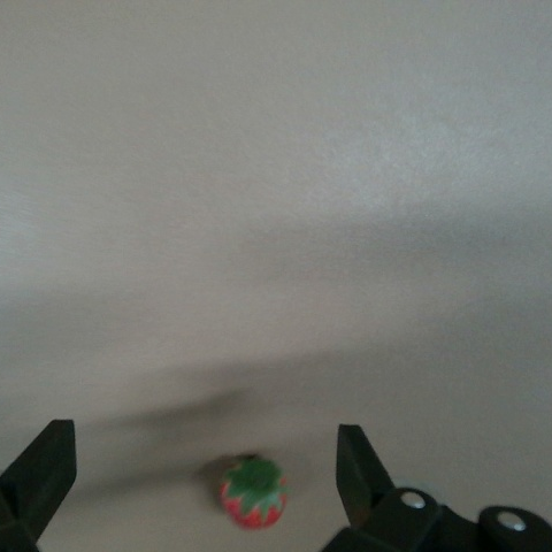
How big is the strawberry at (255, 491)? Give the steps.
Real size: about 3.0 cm
Endpoints: (219, 494), (284, 489)
Apparent size = sqrt((284 - 219)^2 + (494 - 489)^2) = 65 px
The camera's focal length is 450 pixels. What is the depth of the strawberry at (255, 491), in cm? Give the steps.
Depth = focal length * real size / apparent size = 450 * 3.0 / 65 = 20.8 cm
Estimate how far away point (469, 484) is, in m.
0.237
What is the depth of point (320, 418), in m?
0.225
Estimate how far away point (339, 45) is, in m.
0.209
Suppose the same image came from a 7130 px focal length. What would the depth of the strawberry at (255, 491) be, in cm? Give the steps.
Depth = focal length * real size / apparent size = 7130 * 3.0 / 65 = 329.1 cm
